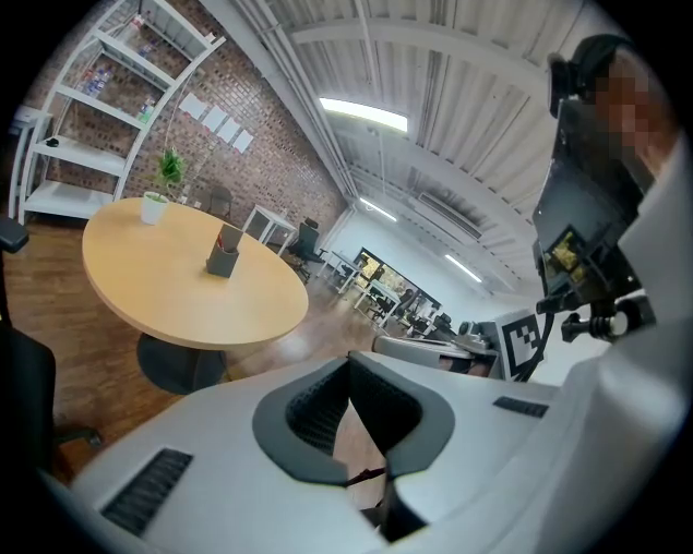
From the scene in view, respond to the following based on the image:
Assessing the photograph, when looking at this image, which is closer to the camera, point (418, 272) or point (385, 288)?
point (385, 288)

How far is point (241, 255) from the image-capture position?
72.7 centimetres

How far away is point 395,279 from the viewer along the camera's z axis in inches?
185.29

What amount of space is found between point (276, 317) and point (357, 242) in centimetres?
460.1

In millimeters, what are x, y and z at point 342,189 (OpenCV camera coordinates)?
(-136, -2656, 4596)

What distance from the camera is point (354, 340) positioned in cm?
232.7

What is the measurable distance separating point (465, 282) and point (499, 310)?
4.925 ft

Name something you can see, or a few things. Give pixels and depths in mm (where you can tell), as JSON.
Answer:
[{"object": "round wooden table", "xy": [159, 280]}, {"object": "dark grey pen holder", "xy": [225, 257], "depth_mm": 479}]

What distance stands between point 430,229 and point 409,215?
0.666 metres

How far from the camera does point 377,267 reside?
15.643ft

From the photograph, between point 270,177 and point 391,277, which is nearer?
point 270,177

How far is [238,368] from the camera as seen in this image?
91.3 centimetres

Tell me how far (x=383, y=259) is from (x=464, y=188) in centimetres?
304.7

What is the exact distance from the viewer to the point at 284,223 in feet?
9.810

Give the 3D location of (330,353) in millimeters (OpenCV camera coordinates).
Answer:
(-183, 856, 1723)

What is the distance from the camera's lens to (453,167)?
182.8cm

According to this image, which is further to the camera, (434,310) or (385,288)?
(434,310)

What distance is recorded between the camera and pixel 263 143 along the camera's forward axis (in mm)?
1971
